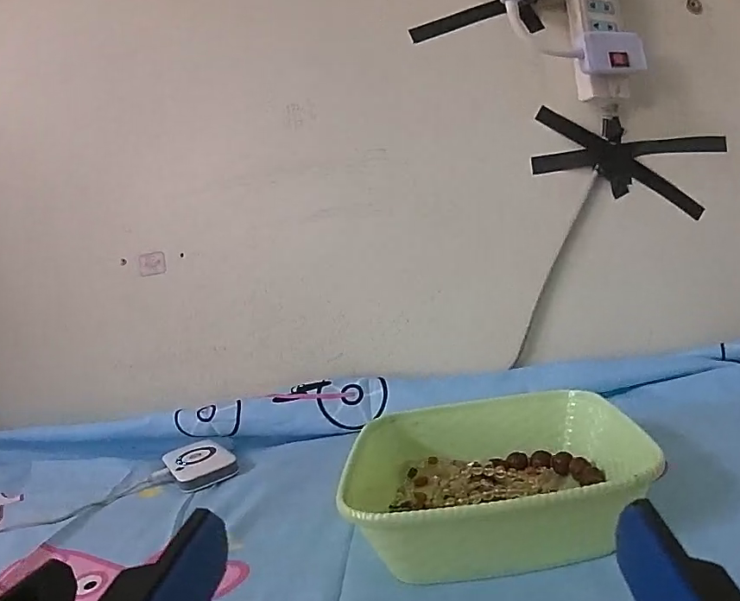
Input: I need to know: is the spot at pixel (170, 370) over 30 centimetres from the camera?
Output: Yes
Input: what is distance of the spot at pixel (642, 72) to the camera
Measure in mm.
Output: 488 millimetres
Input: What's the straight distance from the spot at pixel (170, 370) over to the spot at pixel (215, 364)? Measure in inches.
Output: 2.3 inches
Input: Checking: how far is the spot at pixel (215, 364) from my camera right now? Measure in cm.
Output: 56.7 centimetres
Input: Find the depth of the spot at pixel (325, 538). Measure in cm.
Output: 32.0 centimetres
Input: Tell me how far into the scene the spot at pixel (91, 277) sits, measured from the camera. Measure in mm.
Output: 575 millimetres
